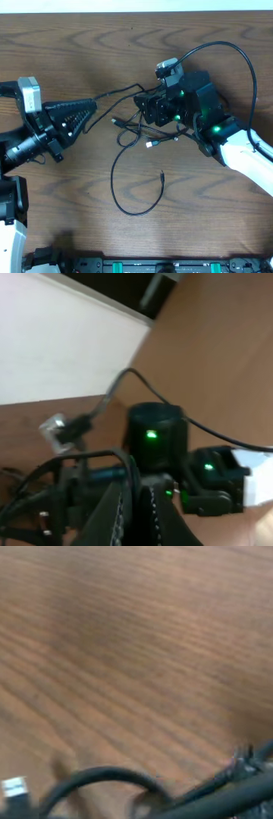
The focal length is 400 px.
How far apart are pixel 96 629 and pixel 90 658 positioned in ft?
0.09

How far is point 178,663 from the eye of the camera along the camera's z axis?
0.28m

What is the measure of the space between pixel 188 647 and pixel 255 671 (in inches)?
1.84

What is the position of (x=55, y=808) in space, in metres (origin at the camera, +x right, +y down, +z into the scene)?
(-0.053, 0.082, 0.257)

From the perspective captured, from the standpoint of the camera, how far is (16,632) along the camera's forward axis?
1.083ft

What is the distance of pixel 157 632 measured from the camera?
297 millimetres

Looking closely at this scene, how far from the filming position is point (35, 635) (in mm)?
323

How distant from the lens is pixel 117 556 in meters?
0.34

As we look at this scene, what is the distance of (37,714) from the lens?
0.951ft

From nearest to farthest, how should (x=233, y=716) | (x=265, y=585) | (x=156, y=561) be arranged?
(x=233, y=716)
(x=265, y=585)
(x=156, y=561)

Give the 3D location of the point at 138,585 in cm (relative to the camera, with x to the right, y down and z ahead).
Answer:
(0.1, -7.8, 32.0)

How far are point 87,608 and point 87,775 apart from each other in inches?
5.39

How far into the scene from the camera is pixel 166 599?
12.13 inches

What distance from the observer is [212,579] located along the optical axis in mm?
306

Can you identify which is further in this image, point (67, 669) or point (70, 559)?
point (70, 559)

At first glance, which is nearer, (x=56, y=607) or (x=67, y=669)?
(x=67, y=669)

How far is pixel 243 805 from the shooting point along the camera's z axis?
9.0 cm

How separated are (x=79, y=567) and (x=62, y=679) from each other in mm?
111

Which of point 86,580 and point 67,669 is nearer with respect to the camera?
point 67,669

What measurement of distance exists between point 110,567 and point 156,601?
59mm

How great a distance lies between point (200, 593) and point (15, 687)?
0.16 meters

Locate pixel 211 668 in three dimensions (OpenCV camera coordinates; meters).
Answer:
(0.049, -0.010, 0.275)

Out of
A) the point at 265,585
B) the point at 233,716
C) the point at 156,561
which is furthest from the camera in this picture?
the point at 156,561
